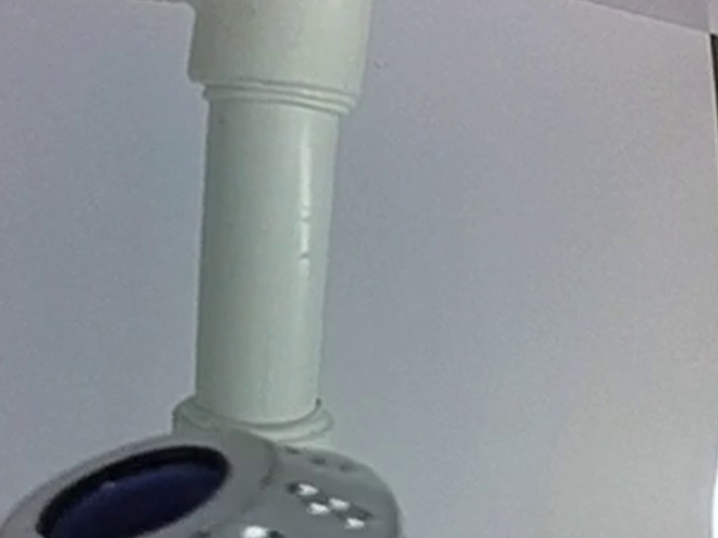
Can you see whether the spot at (427,5) or the spot at (77,104) is farther from the camera?
A: the spot at (77,104)
B: the spot at (427,5)
Answer:
B
Can you see whether the spot at (116,398) or the spot at (630,278) is farther from the camera?
A: the spot at (116,398)
B: the spot at (630,278)
Answer:
B
How far away from the viewer does the spot at (506,484) sit?
A: 106.1 centimeters
B: 64.9 centimeters
Answer:
B
How much distance separates the camera from the spot at (460,500)?
A: 63.5 centimeters
B: 237.9 centimeters
C: 98.6 centimeters
D: 153.2 centimeters
Answer:
A
At what distance from the camera does the spot at (104,166) appear?
A: 57.6 centimeters
B: 85.1 centimeters
Answer:
A
